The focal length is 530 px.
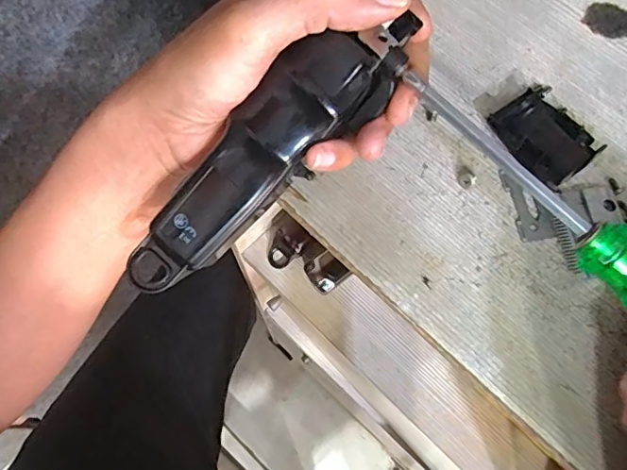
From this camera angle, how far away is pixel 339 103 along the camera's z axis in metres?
0.230

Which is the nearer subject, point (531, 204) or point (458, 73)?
point (531, 204)

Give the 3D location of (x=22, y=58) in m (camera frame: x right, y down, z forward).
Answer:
(-0.248, -0.151, 0.448)

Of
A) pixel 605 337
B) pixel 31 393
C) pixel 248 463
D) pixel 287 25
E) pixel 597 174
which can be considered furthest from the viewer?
pixel 248 463

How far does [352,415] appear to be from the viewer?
107.5 centimetres

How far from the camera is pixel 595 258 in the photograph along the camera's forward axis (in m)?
0.203

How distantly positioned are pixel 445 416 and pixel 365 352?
0.311 ft

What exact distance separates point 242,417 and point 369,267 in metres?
0.930

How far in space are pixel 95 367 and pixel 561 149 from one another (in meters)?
0.549

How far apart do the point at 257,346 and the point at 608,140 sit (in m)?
0.930

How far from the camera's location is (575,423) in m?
0.237

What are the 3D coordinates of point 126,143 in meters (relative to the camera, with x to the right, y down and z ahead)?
(-0.091, -0.044, 0.256)

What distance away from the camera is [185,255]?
25.8cm

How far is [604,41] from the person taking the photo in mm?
307

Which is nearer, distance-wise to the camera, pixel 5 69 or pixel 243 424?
pixel 5 69

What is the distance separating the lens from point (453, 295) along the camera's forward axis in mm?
259

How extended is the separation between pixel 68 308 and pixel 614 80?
1.121 feet

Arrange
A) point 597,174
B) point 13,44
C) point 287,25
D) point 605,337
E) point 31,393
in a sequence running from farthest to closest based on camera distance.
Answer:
1. point 13,44
2. point 31,393
3. point 597,174
4. point 605,337
5. point 287,25

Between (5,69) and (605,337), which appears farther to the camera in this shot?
(5,69)

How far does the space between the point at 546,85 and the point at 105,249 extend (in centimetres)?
26.5

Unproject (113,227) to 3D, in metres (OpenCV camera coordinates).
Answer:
(-0.109, -0.004, 0.288)

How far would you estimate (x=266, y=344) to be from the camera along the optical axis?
3.703 feet

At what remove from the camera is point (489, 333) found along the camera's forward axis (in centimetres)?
25.2
